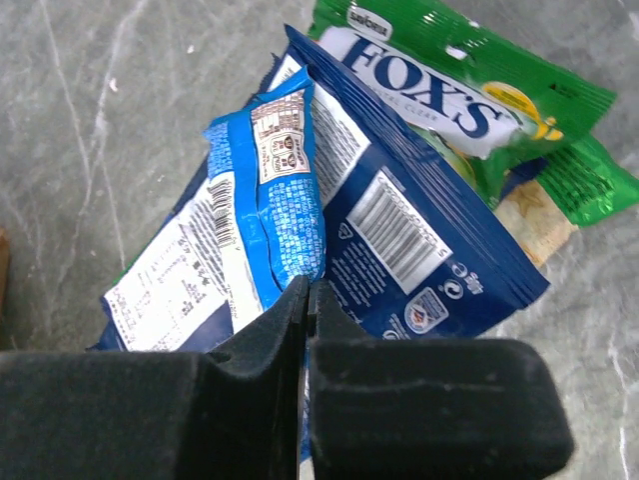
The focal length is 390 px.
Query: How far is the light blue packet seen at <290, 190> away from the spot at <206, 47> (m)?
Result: I get 0.174 meters.
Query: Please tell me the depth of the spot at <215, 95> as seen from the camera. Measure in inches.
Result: Estimated at 10.6 inches.
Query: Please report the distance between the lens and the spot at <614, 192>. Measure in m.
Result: About 0.177 meters from the camera.
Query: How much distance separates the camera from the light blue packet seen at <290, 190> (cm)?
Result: It's about 15.1 centimeters away.
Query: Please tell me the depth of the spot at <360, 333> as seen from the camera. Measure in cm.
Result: It's about 9.0 centimeters away.
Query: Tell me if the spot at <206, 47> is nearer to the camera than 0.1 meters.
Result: nope
